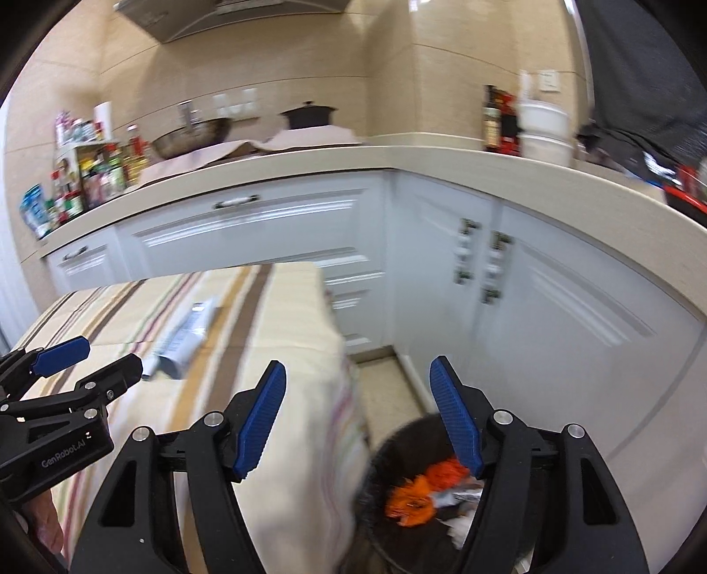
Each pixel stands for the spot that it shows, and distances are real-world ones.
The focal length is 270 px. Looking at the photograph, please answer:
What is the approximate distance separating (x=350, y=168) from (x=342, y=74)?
2.400 ft

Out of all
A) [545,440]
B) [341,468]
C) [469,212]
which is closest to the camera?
[545,440]

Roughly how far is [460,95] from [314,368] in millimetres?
894

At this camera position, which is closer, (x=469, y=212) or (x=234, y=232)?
(x=469, y=212)

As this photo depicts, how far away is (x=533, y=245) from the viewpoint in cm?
29.7

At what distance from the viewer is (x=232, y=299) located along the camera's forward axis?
1.119 ft

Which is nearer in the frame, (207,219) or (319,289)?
(319,289)

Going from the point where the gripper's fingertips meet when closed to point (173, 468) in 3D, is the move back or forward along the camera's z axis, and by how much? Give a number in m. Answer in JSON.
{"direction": "back", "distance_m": 0.072}

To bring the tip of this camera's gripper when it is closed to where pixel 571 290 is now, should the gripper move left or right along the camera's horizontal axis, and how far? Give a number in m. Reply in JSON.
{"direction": "right", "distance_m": 0.252}

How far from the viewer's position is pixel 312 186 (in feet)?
2.09

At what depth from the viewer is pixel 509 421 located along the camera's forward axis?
0.07 m

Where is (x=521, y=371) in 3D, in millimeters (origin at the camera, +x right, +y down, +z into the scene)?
(252, 116, 352)

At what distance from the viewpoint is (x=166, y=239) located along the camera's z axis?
587 millimetres

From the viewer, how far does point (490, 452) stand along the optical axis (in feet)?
0.20

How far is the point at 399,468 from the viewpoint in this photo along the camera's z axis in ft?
1.12

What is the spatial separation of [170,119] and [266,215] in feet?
2.74

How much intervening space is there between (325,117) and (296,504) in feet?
3.21

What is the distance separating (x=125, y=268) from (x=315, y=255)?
0.59m

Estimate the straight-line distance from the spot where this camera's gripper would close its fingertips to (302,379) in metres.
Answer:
0.11

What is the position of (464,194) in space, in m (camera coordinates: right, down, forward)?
(0.183, -0.174, 0.414)

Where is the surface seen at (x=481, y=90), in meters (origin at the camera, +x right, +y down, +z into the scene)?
(0.417, -0.693, 0.638)

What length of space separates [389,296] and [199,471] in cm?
84.6

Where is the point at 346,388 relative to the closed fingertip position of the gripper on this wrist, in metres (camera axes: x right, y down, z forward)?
(-0.012, 0.056, 0.135)

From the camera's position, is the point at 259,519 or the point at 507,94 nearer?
the point at 259,519

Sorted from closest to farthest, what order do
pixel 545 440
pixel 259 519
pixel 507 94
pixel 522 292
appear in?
pixel 545 440, pixel 259 519, pixel 522 292, pixel 507 94

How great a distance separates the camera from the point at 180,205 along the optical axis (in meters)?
0.56

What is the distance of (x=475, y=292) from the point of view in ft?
1.46
